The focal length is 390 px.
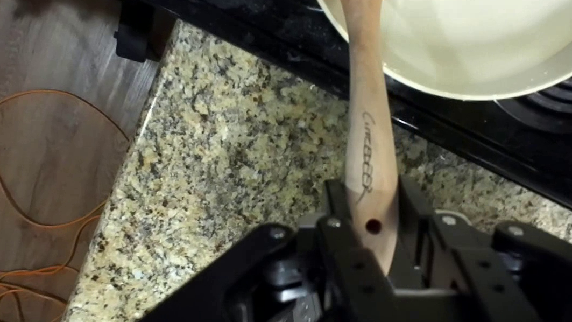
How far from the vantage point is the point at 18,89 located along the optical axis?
119.4cm

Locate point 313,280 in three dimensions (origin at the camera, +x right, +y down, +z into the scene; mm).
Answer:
(9, 37, 120)

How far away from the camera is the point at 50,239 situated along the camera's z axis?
130.9cm

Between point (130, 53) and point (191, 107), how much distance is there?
84.1 cm

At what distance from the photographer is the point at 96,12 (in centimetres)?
114.9

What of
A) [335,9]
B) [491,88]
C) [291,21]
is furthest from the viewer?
[291,21]

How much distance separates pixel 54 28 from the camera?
1.156 metres

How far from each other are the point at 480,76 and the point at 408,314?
0.281m

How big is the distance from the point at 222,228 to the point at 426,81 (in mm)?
255

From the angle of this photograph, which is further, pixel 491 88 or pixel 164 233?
pixel 164 233

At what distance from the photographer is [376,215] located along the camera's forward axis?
0.507 ft

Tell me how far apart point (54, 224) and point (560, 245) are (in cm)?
145.7

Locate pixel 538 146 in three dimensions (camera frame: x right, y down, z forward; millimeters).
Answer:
(240, -14, 367)

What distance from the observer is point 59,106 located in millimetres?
1210

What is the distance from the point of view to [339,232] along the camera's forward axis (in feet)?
0.400

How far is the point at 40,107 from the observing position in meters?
1.209

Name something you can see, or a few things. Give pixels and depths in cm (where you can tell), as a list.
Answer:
- orange cord (50, 225)
- floor (56, 152): 124.3 cm

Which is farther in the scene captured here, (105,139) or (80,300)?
(105,139)
